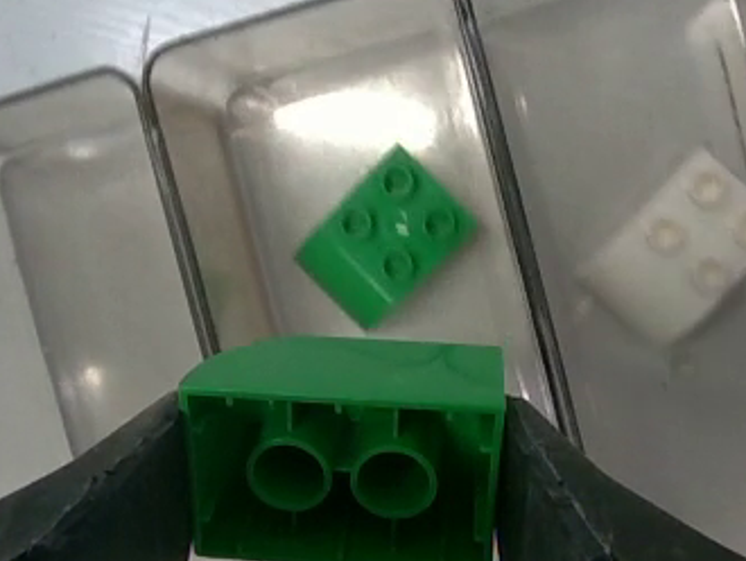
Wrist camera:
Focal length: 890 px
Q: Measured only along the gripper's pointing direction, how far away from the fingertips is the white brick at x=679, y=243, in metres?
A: 0.084 metres.
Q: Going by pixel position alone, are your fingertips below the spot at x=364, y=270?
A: Yes.
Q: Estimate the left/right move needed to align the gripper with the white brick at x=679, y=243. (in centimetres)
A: Right by 8.5 centimetres.
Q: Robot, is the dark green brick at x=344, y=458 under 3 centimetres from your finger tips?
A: Yes.
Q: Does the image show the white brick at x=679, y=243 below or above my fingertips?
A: Above.
